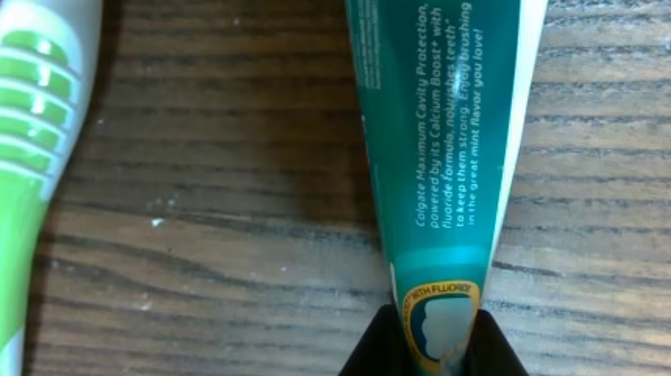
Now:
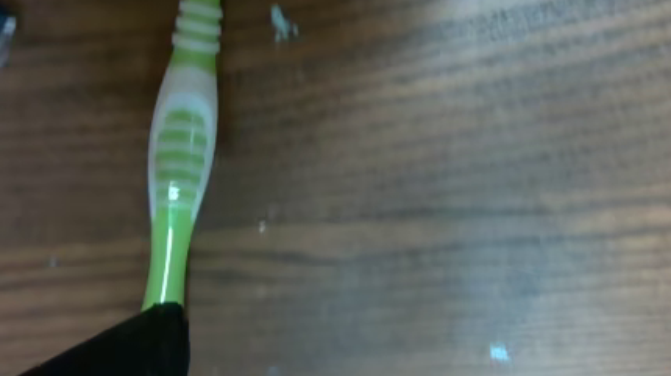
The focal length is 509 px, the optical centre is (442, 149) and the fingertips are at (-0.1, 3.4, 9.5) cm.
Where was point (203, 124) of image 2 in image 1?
[65, 58]
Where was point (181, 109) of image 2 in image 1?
[29, 30]
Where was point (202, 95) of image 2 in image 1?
[68, 16]
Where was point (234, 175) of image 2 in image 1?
[125, 143]
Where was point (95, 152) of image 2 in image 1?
out of view
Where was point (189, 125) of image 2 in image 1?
[38, 56]
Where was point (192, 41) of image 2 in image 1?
out of view
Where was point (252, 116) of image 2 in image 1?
[158, 63]
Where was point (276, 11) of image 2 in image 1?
out of view
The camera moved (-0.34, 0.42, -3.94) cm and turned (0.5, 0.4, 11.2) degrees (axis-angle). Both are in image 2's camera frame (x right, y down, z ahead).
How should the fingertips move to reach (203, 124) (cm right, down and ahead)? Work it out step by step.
Same point in image 1: (65, 58)
Lens distortion: small
Without the rotation = (65, 58) rotated by (-0.5, -0.4, -11.2) degrees = (50, 138)
Shift in x = 50 - 203 = -153 px
Pixels from centre = 50 - 442 = -392 px
Depth = (focal length * move right - pixels from centre * move ahead) / shift = (509 * (-0.34) - (-392) * (-3.94)) / (-153) = (-173.06 - 1544.48) / (-153) = -1717.54 / (-153) = 11.2 cm
Right of the camera = (x - centre x) * depth / focal length = (203 - 442) * 11.2 / 509 = -5.3 cm
Down from the camera = (y - centre y) * depth / focal length = (124 - 149) * 11.2 / 509 = -0.6 cm
Offset = (right, down, depth) - fingertips = (-5.3, -0.6, 11.2) - (-0.1, 3.4, 9.5) = (-5.2, -4.0, 1.7) cm
Would the fingertips close on that exact spot? no
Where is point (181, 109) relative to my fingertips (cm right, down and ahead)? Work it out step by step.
Same point in image 1: (29, 30)
Lens distortion: small
Without the rotation = (29, 30) rotated by (-0.5, -0.4, -11.2) degrees = (9, 117)
Shift in x = 9 - 181 = -172 px
Pixels from centre = 9 - 442 = -433 px
Depth = (focal length * move right - pixels from centre * move ahead) / shift = (509 * (-0.34) - (-433) * (-3.94)) / (-172) = (-173.06 - 1706.02) / (-172) = -1879.08 / (-172) = 10.9 cm
Right of the camera = (x - centre x) * depth / focal length = (181 - 442) * 10.9 / 509 = -5.6 cm
Down from the camera = (y - centre y) * depth / focal length = (109 - 149) * 10.9 / 509 = -0.9 cm
Offset = (right, down, depth) - fingertips = (-5.6, -0.9, 10.9) - (-0.1, 3.4, 9.5) = (-5.5, -4.3, 1.4) cm
Would the fingertips close on that exact spot? no
